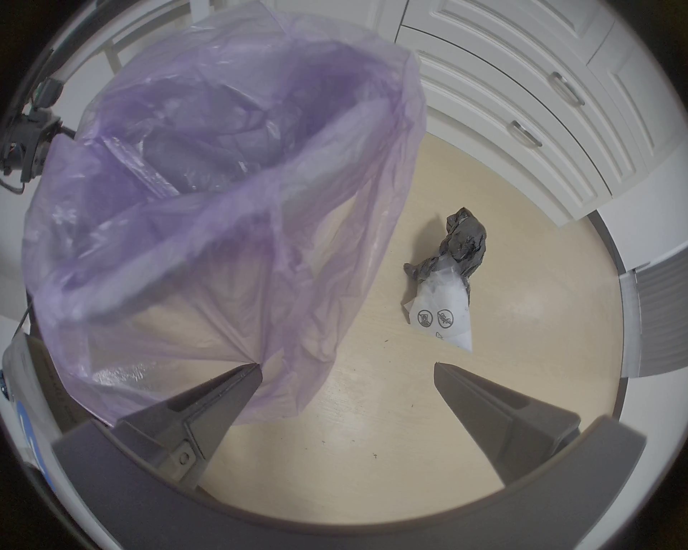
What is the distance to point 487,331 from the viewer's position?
292 mm

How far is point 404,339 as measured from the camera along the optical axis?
271 mm

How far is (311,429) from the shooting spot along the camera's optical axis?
0.710ft

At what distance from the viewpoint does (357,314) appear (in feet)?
0.90

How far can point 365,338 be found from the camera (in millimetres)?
265

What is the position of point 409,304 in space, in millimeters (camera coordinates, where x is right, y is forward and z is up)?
(98, 268, -43)

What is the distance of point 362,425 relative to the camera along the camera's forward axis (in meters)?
0.23

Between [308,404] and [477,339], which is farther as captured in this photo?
[477,339]

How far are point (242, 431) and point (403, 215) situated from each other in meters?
0.45

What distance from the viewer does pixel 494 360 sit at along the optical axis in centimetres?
27.7

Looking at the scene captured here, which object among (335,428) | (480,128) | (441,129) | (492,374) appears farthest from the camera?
(441,129)

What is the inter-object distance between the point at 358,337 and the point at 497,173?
0.66m

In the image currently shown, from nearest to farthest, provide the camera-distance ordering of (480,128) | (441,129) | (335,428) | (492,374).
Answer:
(335,428), (492,374), (480,128), (441,129)

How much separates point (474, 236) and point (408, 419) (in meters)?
0.28

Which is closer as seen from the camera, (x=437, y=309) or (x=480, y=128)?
(x=437, y=309)

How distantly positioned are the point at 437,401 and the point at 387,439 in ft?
0.33

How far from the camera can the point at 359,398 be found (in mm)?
238

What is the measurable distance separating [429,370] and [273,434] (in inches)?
10.06

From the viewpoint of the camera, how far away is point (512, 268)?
1.129 ft

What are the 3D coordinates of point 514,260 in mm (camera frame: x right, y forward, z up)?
(413, 352, 37)

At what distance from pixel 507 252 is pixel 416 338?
324 millimetres

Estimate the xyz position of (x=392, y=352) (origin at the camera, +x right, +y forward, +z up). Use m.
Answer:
(0.073, 0.263, -0.117)

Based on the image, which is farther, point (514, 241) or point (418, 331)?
point (514, 241)
